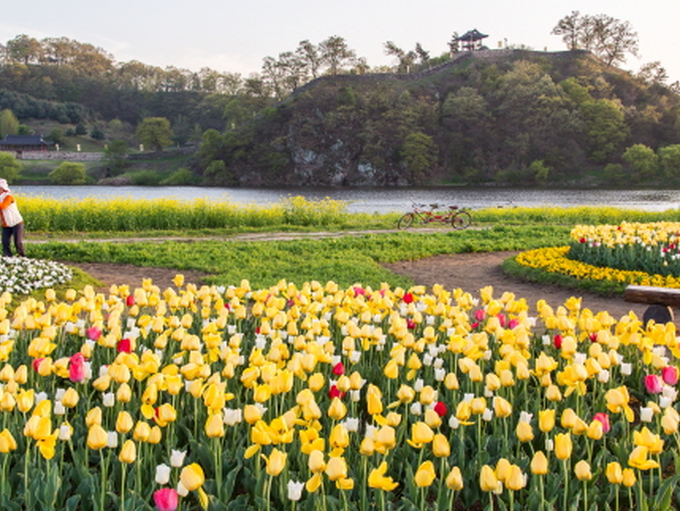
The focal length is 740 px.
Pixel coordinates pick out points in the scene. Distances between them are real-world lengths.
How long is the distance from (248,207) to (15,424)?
18121 millimetres

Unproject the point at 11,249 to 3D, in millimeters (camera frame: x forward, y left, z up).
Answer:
(13096, 5865, 96)

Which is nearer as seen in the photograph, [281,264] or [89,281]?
[89,281]

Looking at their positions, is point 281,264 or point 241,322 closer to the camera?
point 241,322

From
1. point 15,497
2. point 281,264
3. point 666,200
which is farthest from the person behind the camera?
point 666,200

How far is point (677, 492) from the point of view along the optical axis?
3.65 meters

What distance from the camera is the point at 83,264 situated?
1287cm

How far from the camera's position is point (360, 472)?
349cm

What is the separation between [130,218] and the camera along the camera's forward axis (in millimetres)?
19607

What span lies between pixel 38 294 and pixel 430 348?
22.5 ft

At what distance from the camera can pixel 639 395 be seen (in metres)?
5.30

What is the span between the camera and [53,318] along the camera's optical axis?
5267 millimetres

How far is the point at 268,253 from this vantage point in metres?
14.1

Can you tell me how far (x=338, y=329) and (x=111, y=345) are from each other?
2.09 meters

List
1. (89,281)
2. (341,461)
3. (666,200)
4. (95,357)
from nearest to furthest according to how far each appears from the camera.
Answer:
(341,461), (95,357), (89,281), (666,200)

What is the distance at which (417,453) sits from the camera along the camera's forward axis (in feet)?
12.4

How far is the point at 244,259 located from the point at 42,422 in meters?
10.3

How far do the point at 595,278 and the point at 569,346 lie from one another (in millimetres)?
6970

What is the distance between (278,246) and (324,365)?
1028 cm

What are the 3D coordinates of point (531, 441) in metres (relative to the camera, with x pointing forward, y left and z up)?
(4.13, -1.06, -1.04)

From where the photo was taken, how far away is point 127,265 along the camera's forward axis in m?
12.8

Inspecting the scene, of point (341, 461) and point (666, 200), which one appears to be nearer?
point (341, 461)

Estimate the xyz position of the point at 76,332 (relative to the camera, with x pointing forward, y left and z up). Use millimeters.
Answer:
(5288, 1902, -556)
